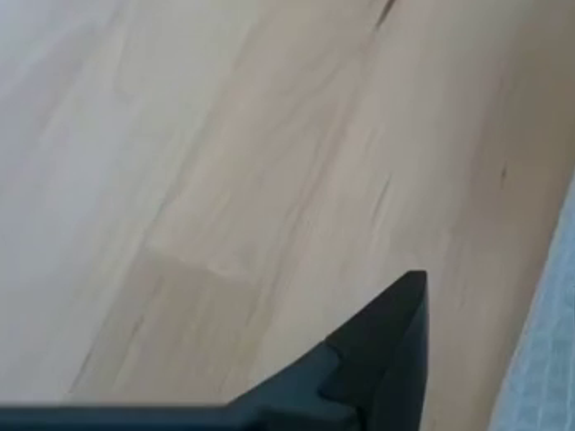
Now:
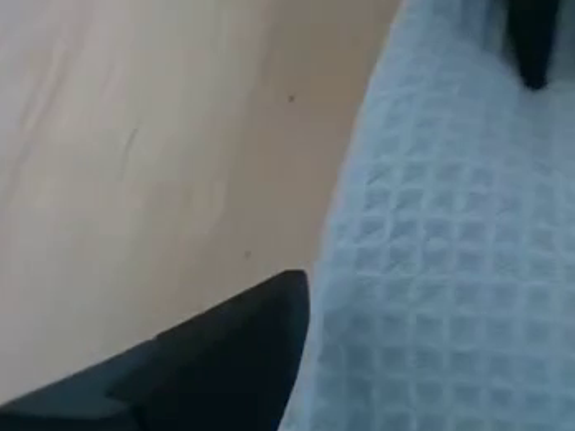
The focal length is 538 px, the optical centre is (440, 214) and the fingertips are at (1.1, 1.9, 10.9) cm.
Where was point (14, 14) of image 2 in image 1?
[309, 85]
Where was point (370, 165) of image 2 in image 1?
out of view
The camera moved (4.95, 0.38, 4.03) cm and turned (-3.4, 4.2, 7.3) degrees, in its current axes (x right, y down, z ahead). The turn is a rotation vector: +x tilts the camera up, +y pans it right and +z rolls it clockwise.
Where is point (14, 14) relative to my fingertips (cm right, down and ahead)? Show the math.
In image 1: (309, 85)
Lens distortion: small
Without the rotation = (309, 85) rotated by (3.4, -4.2, -7.3) degrees = (246, 69)
Disparity in x = 246 - 14 = 232 px
Pixels from centre = 246 - 440 = -194 px
Depth = (focal length * move right - pixels from centre * move ahead) / disparity = (538 * 4.95 - (-194) * 4.03) / 232 = (2663.1 - (-781.82)) / 232 = 3444.92 / 232 = 14.8 cm
Right of the camera: about -11.9 cm
Down from the camera: about -5.6 cm
From the fingertips = (right, down, depth) - fingertips = (-11.9, -5.6, 14.8) - (1.1, 1.9, 10.9) = (-13.0, -7.5, 3.9) cm
Would the fingertips close on that exact spot? no
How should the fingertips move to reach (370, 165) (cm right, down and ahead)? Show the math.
In image 1: out of view, so can't triangulate
Depth: about 13.9 cm
Right of the camera = (x - centre x) * depth / focal length = (370 - 440) * 13.9 / 538 = -1.8 cm
Down from the camera = (y - centre y) * depth / focal length = (165 - 214) * 13.9 / 538 = -1.3 cm
From the fingertips = (right, down, depth) - fingertips = (-1.8, -1.3, 13.9) - (1.1, 1.9, 10.9) = (-2.9, -3.2, 3.0) cm
Would the fingertips close on that exact spot? no
